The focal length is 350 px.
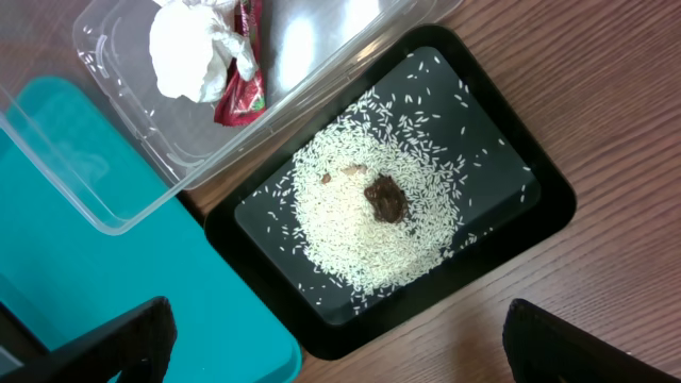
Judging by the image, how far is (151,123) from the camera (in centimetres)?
33.9

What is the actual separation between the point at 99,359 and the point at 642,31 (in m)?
0.360

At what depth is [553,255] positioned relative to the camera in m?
0.308

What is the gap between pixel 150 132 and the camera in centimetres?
34.0

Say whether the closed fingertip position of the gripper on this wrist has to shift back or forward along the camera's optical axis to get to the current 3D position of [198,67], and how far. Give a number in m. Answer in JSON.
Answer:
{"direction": "forward", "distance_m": 0.161}

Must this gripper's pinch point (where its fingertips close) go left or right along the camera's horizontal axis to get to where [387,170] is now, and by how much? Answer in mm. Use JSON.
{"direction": "right", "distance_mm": 45}

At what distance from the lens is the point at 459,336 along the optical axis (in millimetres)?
348

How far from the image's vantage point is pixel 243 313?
1.270 feet

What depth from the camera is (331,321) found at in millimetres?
368

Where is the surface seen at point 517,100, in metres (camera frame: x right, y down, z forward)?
(0.146, -0.073, 0.279)

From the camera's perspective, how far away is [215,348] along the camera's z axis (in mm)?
409

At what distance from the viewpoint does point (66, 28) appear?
33.4cm

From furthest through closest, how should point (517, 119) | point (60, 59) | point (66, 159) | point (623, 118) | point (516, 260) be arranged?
1. point (66, 159)
2. point (60, 59)
3. point (516, 260)
4. point (623, 118)
5. point (517, 119)

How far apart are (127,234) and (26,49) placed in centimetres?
21.3

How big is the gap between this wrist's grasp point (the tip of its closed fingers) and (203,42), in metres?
0.221

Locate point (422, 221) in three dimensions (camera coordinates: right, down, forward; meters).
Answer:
(0.079, 0.029, 0.318)

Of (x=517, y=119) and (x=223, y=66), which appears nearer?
(x=517, y=119)

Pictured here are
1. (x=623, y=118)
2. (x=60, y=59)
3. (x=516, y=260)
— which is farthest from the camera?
(x=60, y=59)

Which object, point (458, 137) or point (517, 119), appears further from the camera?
point (458, 137)

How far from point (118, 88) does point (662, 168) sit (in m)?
0.483

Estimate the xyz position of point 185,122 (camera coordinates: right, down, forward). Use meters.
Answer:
(-0.147, -0.065, 0.334)

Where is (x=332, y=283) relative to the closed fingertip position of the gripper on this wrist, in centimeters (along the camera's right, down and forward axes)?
(-0.5, 6.1, 26.0)

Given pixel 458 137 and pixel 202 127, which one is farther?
pixel 202 127

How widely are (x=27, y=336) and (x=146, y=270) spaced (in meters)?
0.227

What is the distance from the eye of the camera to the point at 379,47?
0.284 metres

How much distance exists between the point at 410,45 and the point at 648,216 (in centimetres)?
24.4

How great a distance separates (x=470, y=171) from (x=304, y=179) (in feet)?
0.492
